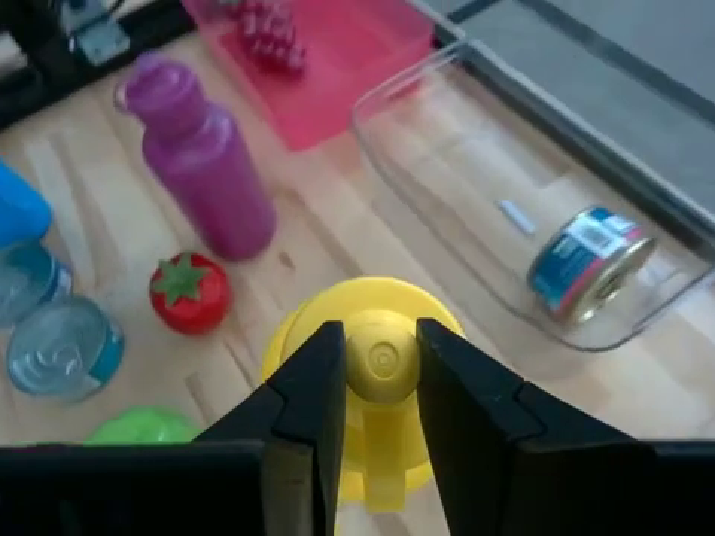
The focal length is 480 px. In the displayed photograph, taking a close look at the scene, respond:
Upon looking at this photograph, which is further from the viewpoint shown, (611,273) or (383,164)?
(383,164)

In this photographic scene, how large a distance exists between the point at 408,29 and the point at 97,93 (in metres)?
0.383

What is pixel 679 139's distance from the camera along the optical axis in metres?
1.512

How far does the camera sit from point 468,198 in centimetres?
45.5

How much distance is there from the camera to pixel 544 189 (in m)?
0.451

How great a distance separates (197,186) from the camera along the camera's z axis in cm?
34.6

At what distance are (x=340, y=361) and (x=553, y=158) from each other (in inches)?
17.34

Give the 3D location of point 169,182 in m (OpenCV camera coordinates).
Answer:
(-0.134, -0.061, 0.340)

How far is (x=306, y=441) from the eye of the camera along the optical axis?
59 millimetres

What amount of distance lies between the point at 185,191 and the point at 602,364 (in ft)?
1.108

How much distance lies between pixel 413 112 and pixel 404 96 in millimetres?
26

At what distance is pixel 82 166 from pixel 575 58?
1722mm

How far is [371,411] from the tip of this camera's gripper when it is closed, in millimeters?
16

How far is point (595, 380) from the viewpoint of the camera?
1.205ft

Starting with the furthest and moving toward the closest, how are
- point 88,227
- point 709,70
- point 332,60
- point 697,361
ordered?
point 709,70 → point 332,60 → point 88,227 → point 697,361

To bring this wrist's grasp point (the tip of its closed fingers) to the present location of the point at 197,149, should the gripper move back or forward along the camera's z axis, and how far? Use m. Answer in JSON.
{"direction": "forward", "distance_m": 0.219}

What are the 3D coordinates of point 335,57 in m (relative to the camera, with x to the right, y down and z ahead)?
(-0.025, -0.247, 0.563)

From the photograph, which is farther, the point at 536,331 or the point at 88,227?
the point at 88,227

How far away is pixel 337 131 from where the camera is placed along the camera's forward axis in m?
0.504

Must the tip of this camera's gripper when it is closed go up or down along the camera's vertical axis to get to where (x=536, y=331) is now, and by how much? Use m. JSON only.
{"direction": "down", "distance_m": 0.033}

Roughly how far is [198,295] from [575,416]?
33.8cm

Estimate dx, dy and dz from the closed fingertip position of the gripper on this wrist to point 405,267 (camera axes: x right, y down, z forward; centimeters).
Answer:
(3.5, -1.9, 31.8)

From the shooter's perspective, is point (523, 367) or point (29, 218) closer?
point (523, 367)

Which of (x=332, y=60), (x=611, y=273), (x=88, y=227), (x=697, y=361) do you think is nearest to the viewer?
(x=611, y=273)

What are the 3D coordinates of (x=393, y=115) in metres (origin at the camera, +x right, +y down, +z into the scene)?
(0.039, -0.162, 0.514)

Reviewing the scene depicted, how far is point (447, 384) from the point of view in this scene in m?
0.085

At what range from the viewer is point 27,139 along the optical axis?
21.90 inches
